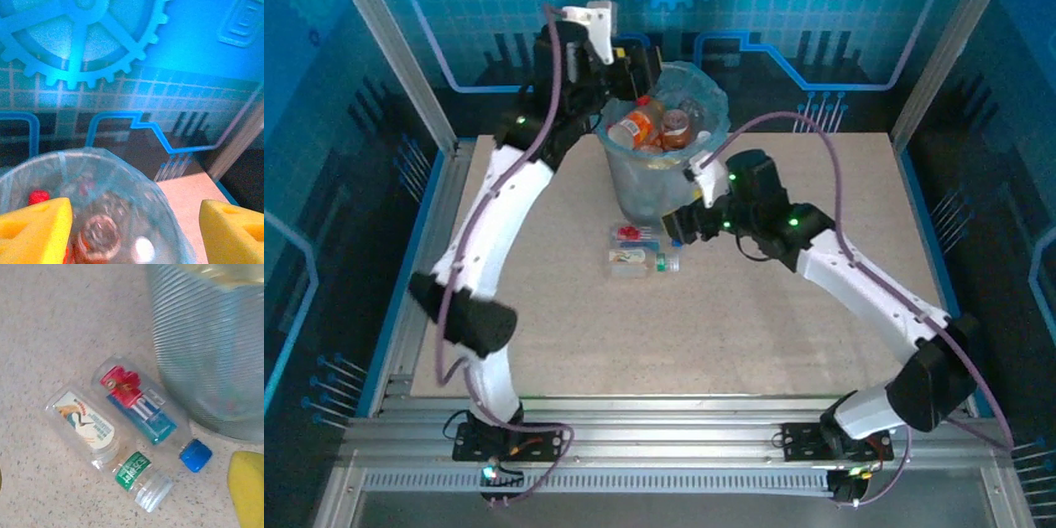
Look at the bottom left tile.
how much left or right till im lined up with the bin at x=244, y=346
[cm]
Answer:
Right: 8.6 centimetres
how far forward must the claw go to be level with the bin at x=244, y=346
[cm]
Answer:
About 10.6 centimetres
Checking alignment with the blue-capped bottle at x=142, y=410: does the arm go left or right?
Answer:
Right
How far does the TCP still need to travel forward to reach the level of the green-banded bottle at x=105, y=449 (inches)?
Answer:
About 6.5 inches
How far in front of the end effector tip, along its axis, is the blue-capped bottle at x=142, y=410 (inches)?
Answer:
About 7.8 inches
